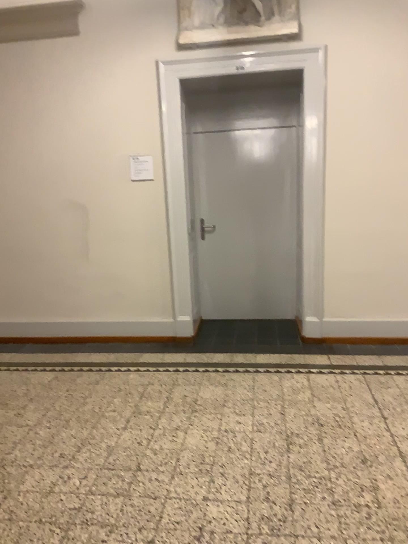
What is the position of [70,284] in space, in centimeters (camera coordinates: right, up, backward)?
(-129, -18, -438)

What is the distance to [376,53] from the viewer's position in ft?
11.9

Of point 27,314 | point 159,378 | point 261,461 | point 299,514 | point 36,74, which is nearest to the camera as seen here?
point 299,514

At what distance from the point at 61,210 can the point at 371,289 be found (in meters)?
2.92

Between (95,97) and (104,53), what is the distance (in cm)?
38

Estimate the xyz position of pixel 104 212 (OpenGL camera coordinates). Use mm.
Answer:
(-916, 496, -4188)

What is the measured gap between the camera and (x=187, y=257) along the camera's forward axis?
4.19 metres

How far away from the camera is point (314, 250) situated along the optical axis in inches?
156

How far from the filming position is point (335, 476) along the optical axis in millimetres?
2293

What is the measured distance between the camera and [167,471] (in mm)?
2387

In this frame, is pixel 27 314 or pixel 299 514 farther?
pixel 27 314

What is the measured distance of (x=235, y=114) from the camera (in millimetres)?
4453

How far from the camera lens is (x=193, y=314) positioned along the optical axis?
14.3ft

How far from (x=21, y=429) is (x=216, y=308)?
8.18ft

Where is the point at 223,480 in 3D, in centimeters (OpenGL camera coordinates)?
(10, -109, -230)

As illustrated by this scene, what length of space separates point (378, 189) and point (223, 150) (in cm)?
156

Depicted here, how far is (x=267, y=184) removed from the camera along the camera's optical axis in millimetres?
4578

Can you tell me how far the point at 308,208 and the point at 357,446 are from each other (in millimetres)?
2043

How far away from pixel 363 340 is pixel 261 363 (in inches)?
40.0

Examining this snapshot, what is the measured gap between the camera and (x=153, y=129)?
3.99 metres

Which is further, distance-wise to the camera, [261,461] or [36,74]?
[36,74]

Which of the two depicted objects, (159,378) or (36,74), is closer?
(159,378)

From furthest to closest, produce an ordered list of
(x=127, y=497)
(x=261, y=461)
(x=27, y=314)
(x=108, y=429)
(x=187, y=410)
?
1. (x=27, y=314)
2. (x=187, y=410)
3. (x=108, y=429)
4. (x=261, y=461)
5. (x=127, y=497)
